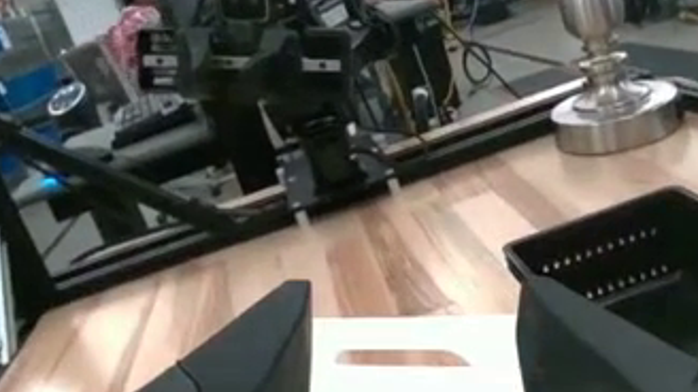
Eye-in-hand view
[INFO] forward reach from the jaw tips to the black basket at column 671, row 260 (centimetres): 27
[INFO] the black basket lateral position vs fingertips (centimetres): 18 to the right
